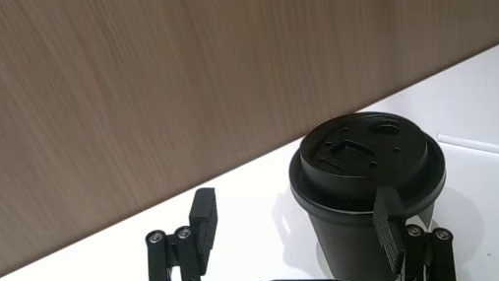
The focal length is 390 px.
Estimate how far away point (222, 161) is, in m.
0.413
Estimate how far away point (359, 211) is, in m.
0.193
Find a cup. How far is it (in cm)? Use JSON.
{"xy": [366, 202], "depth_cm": 19.5}
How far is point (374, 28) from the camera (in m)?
0.436
